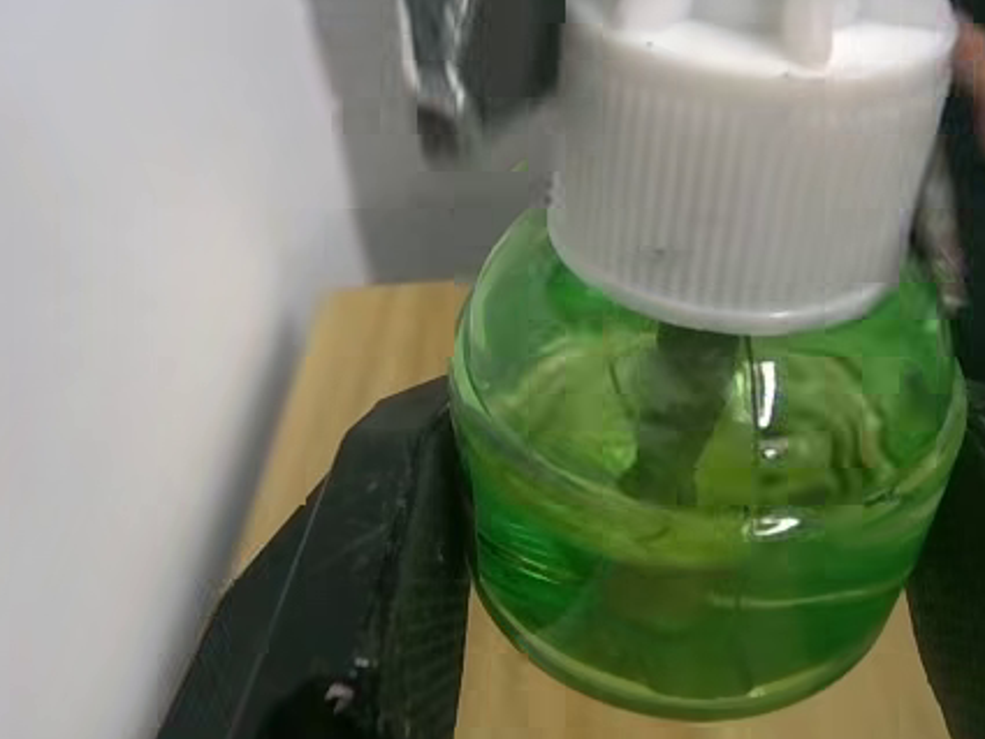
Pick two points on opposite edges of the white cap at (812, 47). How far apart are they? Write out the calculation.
Actual span ≈ 2.4 cm
Edges: (566, 32), (950, 56)
Span in pixels = √((950 − 566)² + (56 − 32)²) = 385 px
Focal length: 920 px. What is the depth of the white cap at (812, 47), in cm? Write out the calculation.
Distance from the camera = focal length × actual span ÷ span in pixels = 920 × 2.4 ÷ 385 = 5.7 cm
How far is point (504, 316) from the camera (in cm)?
7.1
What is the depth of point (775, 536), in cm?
6.5
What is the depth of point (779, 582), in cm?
6.8
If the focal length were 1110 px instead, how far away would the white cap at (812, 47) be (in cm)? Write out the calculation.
Distance from the camera = focal length × actual span ÷ span in pixels = 1110 × 2.4 ÷ 385 = 6.9 cm
